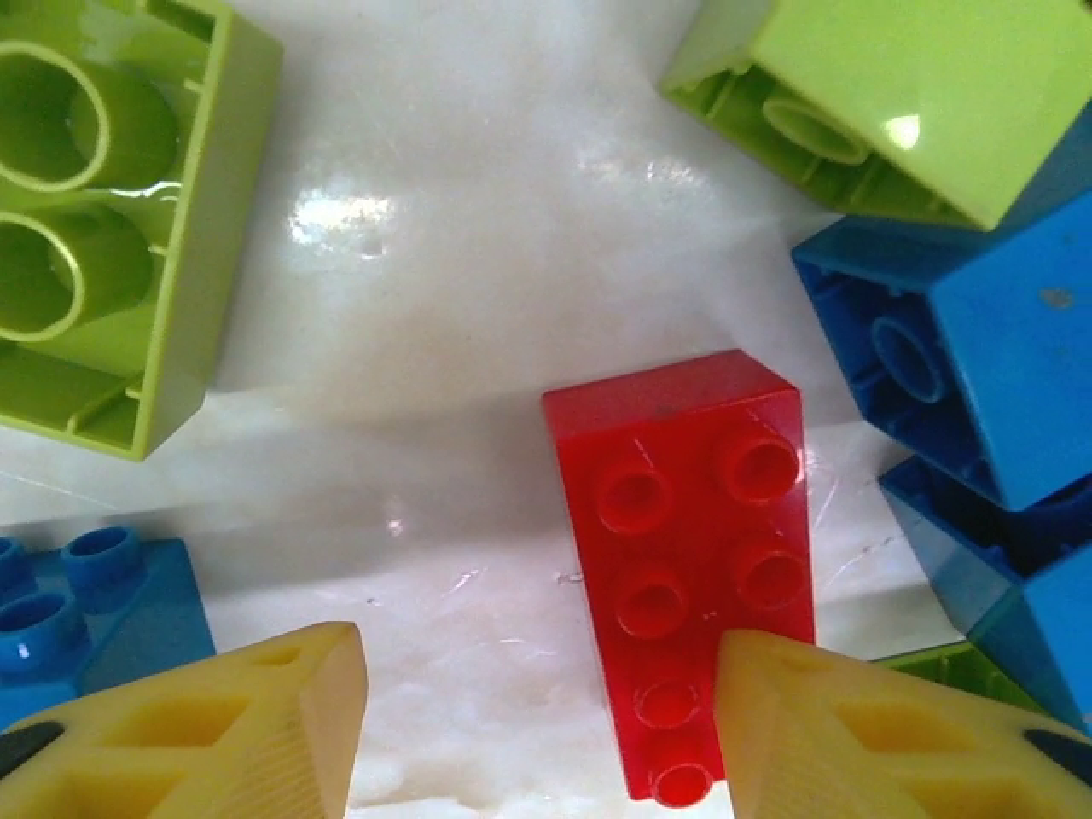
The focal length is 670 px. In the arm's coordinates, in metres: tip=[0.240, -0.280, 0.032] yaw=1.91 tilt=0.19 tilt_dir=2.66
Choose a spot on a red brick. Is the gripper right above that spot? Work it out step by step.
Red brick: at (693, 563)
Going straight down, the gripper lands at: (524, 585)
Error right in the picture: about 0.020 m
Error up in the picture: about 0.015 m
Picture right, in the arm's axes = (cos(yaw), sin(yaw)) = (cos(1.91), sin(1.91)) = (-0.333, 0.943)
Picture up, in the arm's axes = (-sin(yaw), cos(yaw)) = (-0.943, -0.333)
Move = error right * picture right + error up * picture up = 0.020 * (-0.333, 0.943) + 0.015 * (-0.943, -0.333) = (-0.021, 0.014) m
Target = tip + move = (0.240, -0.280) + (-0.021, 0.014) = (0.219, -0.266) m
Length of the move = sqrt((-0.021)^2 + 0.014^2) = 0.025 m
Lined up (within 0.02 m)? 0.025 >= 0.02, so no
